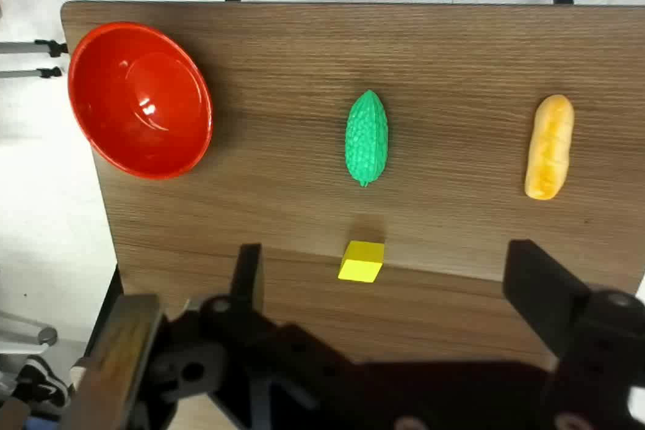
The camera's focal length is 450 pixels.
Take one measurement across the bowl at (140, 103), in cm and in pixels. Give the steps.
True size ≈ 15.7 cm
Edge pixels: (98, 27), (183, 172)
Size in pixels = √((183 - 98)² + (172 - 27)²) = 168 px
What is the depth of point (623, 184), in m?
0.43
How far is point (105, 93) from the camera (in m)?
0.48
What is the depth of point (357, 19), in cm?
41.1
